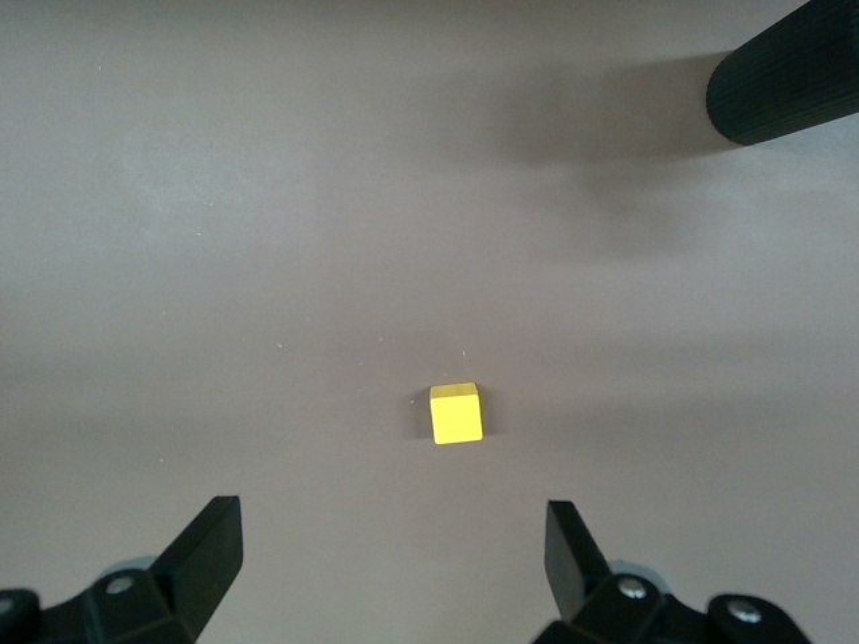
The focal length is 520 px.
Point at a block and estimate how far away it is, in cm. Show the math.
Position in the image: (455, 412)
Edges: (431, 416), (480, 410)
Size in the image = √((480 − 431)² + (416 − 410)²) = 49 px
True size ≈ 5.0 cm
Distance = focal length × true size ÷ size in the image = 520 × 5.0 ÷ 49 = 53.1 cm
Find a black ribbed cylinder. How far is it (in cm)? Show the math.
Position in the image: (784, 79)
Edges: (773, 26), (805, 128)
Size in the image = √((805 − 773)² + (128 − 26)²) = 107 px
True size ≈ 8.9 cm
Distance = focal length × true size ÷ size in the image = 520 × 8.9 ÷ 107 = 43.3 cm
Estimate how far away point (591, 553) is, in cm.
11.8
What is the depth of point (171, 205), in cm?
54.4
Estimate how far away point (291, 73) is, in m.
0.52
